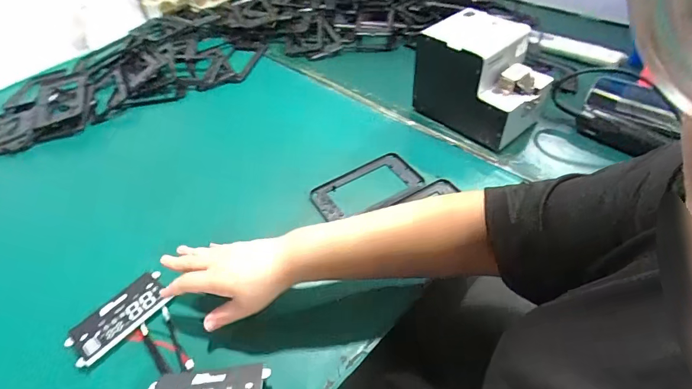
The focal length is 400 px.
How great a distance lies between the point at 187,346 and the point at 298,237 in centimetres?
18.1

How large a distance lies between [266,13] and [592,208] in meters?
0.921

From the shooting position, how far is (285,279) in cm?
41.2

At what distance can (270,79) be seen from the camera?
33.74 inches

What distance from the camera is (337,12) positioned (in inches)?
39.91

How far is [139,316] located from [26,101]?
0.666 m

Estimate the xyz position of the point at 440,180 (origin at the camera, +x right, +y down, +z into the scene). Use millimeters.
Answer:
(142, -22, 595)

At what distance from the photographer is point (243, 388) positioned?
38.6 cm

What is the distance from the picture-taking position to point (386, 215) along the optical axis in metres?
0.436

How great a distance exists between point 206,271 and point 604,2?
118.9 centimetres

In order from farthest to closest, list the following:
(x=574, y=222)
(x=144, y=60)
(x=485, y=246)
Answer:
1. (x=144, y=60)
2. (x=485, y=246)
3. (x=574, y=222)

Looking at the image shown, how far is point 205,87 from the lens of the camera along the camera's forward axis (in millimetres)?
837

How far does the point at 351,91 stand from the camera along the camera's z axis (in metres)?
0.782

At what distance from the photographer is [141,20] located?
3.751 feet

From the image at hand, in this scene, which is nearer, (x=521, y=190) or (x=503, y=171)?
(x=521, y=190)

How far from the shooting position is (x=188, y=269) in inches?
18.03

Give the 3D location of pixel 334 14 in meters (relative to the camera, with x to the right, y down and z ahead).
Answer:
(-0.029, -0.457, 1.012)

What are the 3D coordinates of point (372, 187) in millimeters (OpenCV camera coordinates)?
(40, -10, 599)

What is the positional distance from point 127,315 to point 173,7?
0.935m

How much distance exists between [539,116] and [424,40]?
0.799ft

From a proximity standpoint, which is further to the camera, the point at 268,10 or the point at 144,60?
the point at 268,10

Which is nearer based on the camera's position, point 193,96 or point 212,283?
point 212,283

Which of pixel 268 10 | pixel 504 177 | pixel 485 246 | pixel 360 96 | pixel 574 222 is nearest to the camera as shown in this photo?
pixel 574 222
